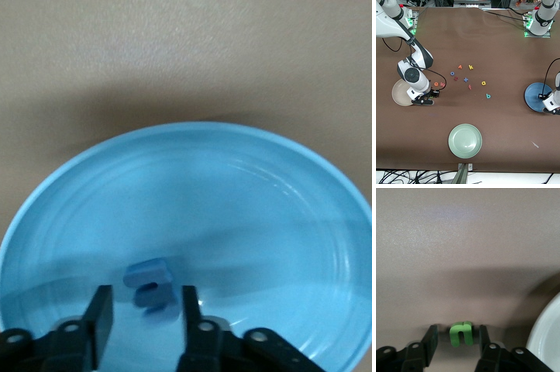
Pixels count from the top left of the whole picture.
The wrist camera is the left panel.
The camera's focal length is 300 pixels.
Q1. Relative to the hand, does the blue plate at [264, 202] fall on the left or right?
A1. right

